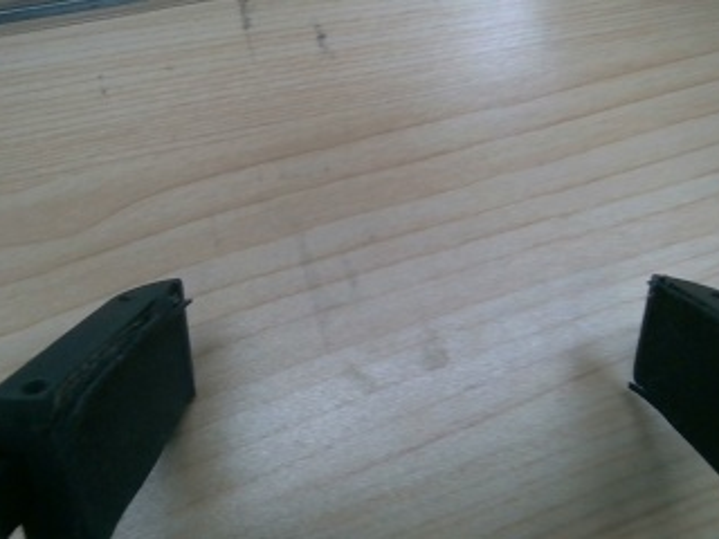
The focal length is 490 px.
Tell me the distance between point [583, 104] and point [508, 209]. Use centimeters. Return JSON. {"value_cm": 4.5}
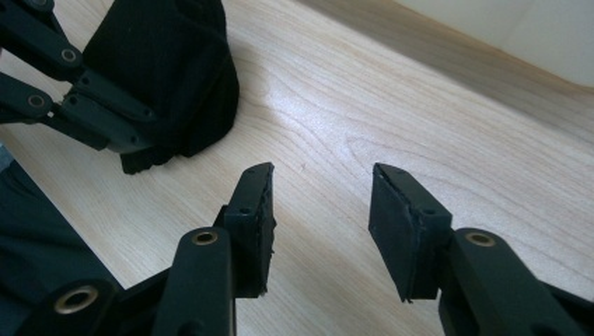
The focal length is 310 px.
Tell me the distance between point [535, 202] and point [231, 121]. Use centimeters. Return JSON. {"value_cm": 15.1}
